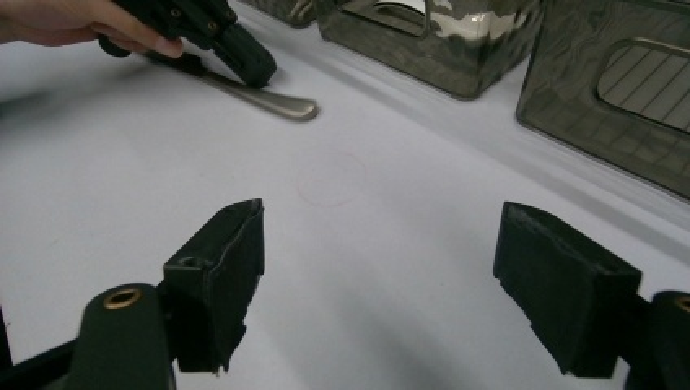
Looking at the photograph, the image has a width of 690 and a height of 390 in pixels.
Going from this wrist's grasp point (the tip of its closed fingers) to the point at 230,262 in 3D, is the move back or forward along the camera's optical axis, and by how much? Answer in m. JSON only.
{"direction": "back", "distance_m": 0.040}

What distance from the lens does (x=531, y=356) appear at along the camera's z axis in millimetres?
128

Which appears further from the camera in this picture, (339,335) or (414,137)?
(414,137)

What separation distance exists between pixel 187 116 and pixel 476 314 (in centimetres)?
22.8

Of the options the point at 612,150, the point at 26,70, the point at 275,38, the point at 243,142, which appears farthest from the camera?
the point at 26,70

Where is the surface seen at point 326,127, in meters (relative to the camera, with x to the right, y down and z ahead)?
(-0.011, -0.043, 0.224)

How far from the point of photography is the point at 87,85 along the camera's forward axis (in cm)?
30.9

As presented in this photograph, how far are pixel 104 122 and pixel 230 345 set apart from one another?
266 mm

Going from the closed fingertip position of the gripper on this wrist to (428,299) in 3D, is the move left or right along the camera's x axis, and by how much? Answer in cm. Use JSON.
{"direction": "right", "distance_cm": 2.6}

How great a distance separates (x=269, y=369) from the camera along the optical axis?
141 millimetres

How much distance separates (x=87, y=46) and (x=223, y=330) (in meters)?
0.414

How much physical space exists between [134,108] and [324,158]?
173 mm

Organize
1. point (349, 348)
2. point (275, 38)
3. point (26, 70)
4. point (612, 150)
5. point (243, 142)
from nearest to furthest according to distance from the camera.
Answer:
1. point (349, 348)
2. point (612, 150)
3. point (243, 142)
4. point (275, 38)
5. point (26, 70)

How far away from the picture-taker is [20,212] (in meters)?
0.223

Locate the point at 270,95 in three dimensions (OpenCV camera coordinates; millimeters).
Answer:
(-52, -71, 250)

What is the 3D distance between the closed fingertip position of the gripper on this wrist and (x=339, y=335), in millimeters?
61

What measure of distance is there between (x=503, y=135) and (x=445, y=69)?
54mm

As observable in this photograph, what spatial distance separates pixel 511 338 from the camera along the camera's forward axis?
0.436 ft

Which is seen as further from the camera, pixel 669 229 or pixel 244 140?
pixel 244 140

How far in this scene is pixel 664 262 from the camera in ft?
0.463

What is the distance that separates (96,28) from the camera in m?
0.259

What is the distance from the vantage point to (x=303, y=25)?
30.9 cm

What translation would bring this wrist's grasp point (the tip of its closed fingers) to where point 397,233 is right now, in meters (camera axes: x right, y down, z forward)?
(0.017, 0.012, 0.057)

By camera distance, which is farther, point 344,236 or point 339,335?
point 344,236

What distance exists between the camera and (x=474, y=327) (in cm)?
13.8

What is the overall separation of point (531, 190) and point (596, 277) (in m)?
0.117

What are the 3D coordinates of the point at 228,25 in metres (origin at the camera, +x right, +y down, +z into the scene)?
(-0.080, -0.118, 0.244)
